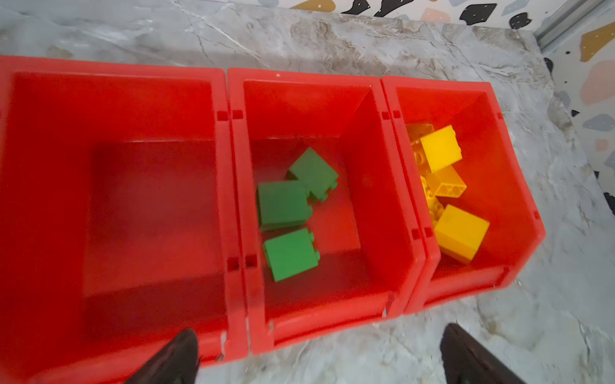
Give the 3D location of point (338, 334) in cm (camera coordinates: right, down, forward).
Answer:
(2.8, 11.6, 22.1)

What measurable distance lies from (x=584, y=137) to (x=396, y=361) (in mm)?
503

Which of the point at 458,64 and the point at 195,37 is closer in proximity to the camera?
the point at 195,37

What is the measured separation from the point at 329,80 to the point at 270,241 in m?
0.13

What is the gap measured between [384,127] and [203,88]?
0.13 m

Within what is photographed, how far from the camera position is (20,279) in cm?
13.9

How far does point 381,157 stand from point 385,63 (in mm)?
182

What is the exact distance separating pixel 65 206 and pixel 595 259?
0.56 m

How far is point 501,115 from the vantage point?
0.762 feet

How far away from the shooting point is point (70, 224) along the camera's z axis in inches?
7.22

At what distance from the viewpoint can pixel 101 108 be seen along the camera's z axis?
0.606 ft

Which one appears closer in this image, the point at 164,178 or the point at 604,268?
the point at 164,178

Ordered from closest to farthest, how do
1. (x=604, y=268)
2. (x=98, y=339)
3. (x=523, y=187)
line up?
(x=98, y=339), (x=523, y=187), (x=604, y=268)

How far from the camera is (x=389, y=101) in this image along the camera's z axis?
20.5 centimetres

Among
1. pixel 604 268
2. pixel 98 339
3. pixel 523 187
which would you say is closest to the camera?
pixel 98 339

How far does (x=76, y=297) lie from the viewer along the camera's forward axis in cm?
18.0

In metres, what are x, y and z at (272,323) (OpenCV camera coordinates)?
(-0.023, 0.081, 0.170)

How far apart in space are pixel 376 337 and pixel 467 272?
0.315 feet

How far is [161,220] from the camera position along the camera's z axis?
0.704ft

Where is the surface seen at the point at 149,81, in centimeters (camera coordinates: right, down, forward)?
(-9.9, -6.5, 16.9)

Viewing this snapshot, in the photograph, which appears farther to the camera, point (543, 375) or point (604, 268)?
point (604, 268)

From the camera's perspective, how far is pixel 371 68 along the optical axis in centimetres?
31.7

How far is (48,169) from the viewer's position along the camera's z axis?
16.9 cm
